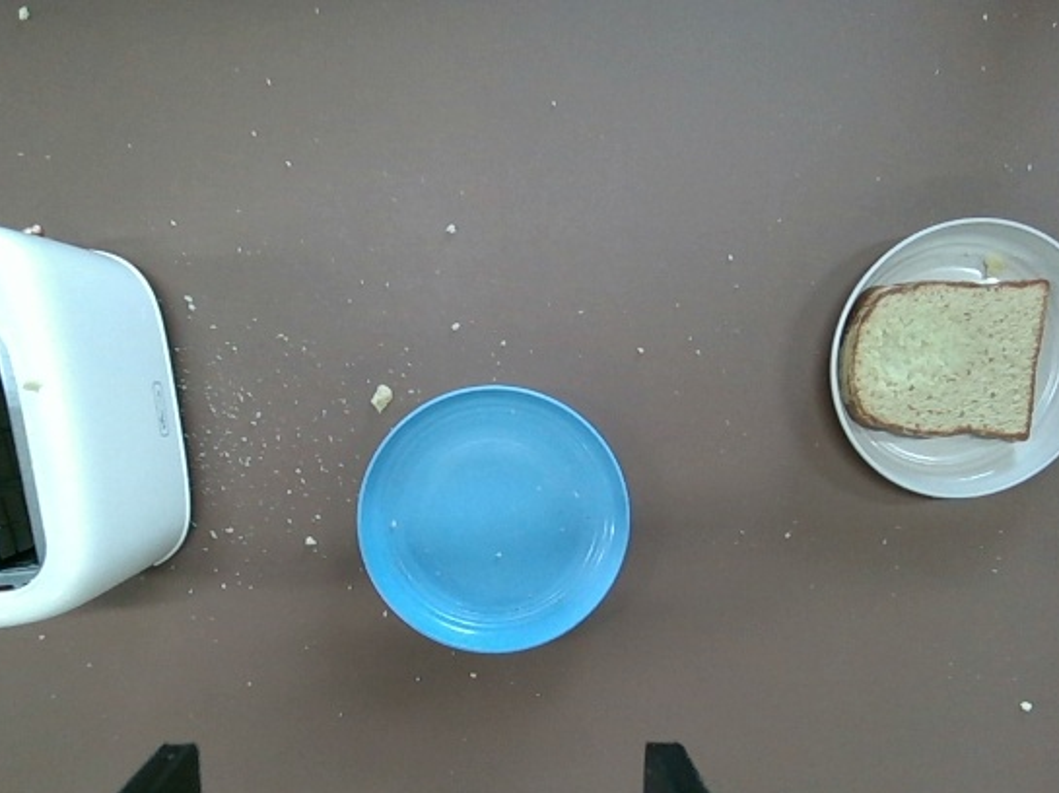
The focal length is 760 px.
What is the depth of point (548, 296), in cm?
54.7
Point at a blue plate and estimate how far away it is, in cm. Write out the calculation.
Pixel: (492, 517)
Opposite edges: (358, 518), (630, 518)
Size in pixels = 630 - 358 = 272 px
Real size ≈ 19.8 cm
Depth = focal length * real size / size in pixels = 760 * 19.8 / 272 = 55.3 cm
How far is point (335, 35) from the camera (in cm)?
52.2
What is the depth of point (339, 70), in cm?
52.5
